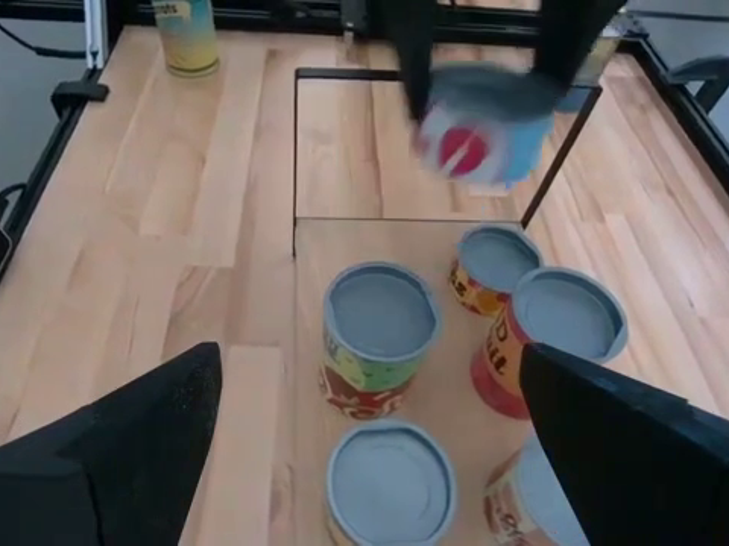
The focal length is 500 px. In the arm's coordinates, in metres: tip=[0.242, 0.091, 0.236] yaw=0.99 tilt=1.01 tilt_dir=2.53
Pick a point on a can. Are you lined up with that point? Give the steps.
Can: at (564, 313)
Going straight down, the gripper lands at: (339, 513)
Gap right in the image ~ 0.128 m
Gap up in the image ~ 0.103 m
Image right, in the arm's axes = (cos(yaw), sin(yaw)) = (cos(0.99), sin(0.99)) = (0.549, 0.836)
Image up, in the arm's axes = (-sin(yaw), cos(yaw)) = (-0.836, 0.549)
Move = gap right * image right + gap up * image up = 0.128 * (0.549, 0.836) + 0.103 * (-0.836, 0.549) = (-0.016, 0.164) m
Target = tip + move = (0.242, 0.091) + (-0.016, 0.164) = (0.226, 0.255) m
Length of the move = sqrt((-0.016)**2 + 0.164**2) = 0.165 m
Lined up (within 0.02 m)? 0.165 >= 0.02, so no
